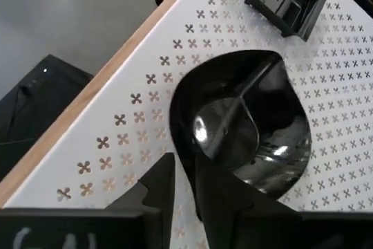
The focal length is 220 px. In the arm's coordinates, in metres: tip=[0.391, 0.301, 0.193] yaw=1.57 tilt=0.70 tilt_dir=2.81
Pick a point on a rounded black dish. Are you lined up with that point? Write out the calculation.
Rounded black dish: pixel (243, 124)
Spot straight below the gripper: (180, 168)
Error right in the image ≈ 0.044 m
Error up in the image ≈ 0.029 m
Image right, in the arm's axes = (cos(yaw), sin(yaw)) = (cos(1.57), sin(1.57)) = (0.001, 1.000)
Image up, in the arm's axes = (-sin(yaw), cos(yaw)) = (-1.000, 0.001)
Move = error right × image right + error up × image up = 0.044 × (0.001, 1.000) + 0.029 × (-1.000, 0.001) = (-0.029, 0.044) m
New position = tip + move = (0.391, 0.301) + (-0.029, 0.044) = (0.362, 0.345) m
Distance to move = √((-0.029)² + 0.044²) = 0.053 m
Lined up (within 0.02 m)? 0.053 ≥ 0.02, so no
